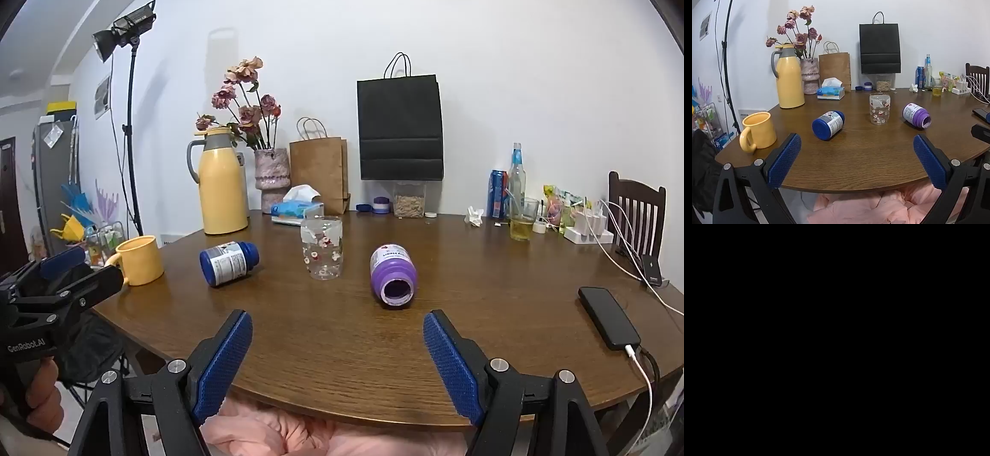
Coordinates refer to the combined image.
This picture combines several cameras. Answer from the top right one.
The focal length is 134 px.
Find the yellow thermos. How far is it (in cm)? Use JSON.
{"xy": [789, 78], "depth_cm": 56.3}
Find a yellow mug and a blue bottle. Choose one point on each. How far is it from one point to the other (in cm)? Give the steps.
Yellow mug: pixel (759, 130), depth ≈ 26.9 cm
Blue bottle: pixel (828, 124), depth ≈ 32.8 cm
Difference in the image plane ≈ 18.0 cm
Depth difference = 32.8 - 26.9 = 5.9 cm
Distance = √(difference in the image plane² + depth difference²) = √(18.0² + 5.9²) = 18.9 cm
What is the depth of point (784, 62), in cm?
54.7
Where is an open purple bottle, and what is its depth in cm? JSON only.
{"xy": [917, 115], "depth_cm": 36.7}
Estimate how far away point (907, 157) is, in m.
0.263
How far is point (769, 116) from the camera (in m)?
0.313
